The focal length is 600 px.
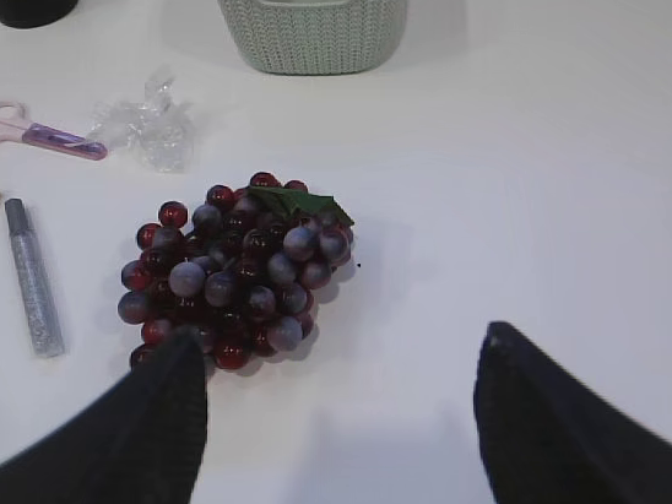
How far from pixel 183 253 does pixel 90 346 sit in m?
0.081

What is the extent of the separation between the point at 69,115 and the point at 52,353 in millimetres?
215

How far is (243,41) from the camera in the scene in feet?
1.572

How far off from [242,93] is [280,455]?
0.294m

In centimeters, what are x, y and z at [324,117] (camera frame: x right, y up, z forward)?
(-0.9, 10.8, 47.5)

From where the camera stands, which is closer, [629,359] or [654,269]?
[629,359]

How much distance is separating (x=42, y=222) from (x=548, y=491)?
0.417 meters

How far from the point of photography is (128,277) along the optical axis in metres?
0.347

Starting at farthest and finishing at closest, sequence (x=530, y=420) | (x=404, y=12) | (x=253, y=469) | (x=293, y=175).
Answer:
(x=404, y=12) → (x=293, y=175) → (x=253, y=469) → (x=530, y=420)

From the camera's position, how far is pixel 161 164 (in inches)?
17.81

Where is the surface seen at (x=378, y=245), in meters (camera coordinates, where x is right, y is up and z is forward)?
(0.028, 0.004, 0.403)

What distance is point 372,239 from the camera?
406 mm

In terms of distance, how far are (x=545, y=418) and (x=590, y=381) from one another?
287mm

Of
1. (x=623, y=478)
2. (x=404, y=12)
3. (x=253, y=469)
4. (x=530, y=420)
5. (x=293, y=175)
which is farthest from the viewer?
(x=404, y=12)

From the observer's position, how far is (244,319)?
0.320 metres

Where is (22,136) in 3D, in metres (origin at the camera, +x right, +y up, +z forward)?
(-0.244, 0.090, 0.471)

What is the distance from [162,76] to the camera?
1.676ft

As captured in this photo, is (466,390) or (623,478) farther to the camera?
(466,390)

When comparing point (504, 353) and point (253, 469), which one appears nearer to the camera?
point (504, 353)

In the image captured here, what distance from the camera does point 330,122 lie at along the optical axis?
18.56 inches

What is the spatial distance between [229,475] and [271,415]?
0.120ft

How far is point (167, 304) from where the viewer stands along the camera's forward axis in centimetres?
33.5

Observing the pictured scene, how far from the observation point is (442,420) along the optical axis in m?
0.337
